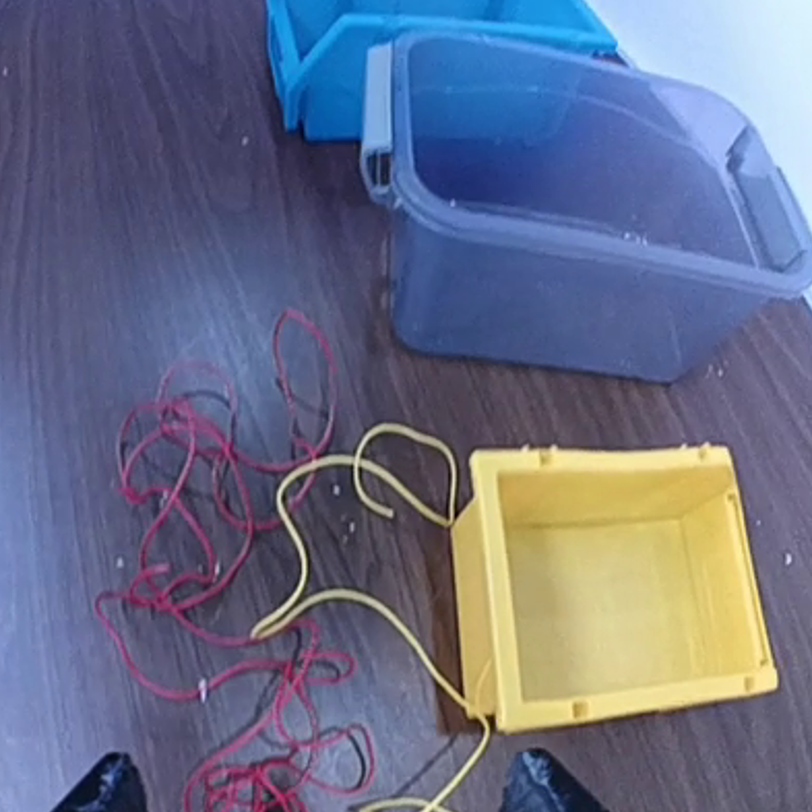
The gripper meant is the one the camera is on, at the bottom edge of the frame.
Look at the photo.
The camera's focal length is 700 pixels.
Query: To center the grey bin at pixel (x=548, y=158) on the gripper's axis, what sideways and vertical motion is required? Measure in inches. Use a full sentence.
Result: Aligning the claw with the grey bin at pixel (x=548, y=158) in gripper coordinates takes 6.1 inches right and 2.9 inches up.
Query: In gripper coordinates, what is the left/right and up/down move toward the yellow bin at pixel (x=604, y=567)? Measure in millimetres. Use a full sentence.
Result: Aligning the claw with the yellow bin at pixel (x=604, y=567) in the end effector's frame takes 157 millimetres right and 132 millimetres down.
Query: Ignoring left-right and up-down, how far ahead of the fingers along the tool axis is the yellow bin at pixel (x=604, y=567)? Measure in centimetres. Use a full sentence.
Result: To be level with the yellow bin at pixel (x=604, y=567), the gripper must still advance 23.2 centimetres.
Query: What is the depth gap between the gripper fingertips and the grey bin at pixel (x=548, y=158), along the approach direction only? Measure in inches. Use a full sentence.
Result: Along the gripper's pointing direction, the grey bin at pixel (x=548, y=158) lies ahead of the fingertips by 16.0 inches.
